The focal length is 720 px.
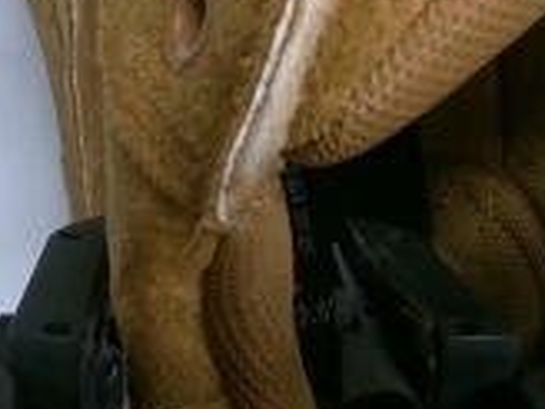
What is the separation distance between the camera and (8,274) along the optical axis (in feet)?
0.650

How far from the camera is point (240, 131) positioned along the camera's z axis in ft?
0.195

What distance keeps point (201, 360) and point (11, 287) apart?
155 mm

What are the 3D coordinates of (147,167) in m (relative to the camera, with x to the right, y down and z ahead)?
(-0.010, -0.003, 0.054)

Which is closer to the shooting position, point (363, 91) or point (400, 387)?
point (363, 91)

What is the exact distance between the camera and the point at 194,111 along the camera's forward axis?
5.5cm

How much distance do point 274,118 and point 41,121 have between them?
0.153 metres

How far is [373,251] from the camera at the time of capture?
3.80 inches

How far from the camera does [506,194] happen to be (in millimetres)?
146

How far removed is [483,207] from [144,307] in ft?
0.322

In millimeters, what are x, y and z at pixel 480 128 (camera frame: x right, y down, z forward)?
(41, -15, 152)

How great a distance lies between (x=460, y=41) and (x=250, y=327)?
2.9 centimetres

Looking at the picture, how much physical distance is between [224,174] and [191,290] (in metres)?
0.011

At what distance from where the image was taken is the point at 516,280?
0.428 ft

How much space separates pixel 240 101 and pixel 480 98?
10.6 cm

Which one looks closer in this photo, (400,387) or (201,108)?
(201,108)

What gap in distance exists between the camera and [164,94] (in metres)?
0.061

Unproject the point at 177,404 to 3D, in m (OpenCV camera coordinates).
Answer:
(-0.008, 0.017, 0.061)

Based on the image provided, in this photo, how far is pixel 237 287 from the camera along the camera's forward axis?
0.061 m

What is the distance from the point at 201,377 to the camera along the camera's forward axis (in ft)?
0.199

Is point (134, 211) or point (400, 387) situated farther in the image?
point (400, 387)
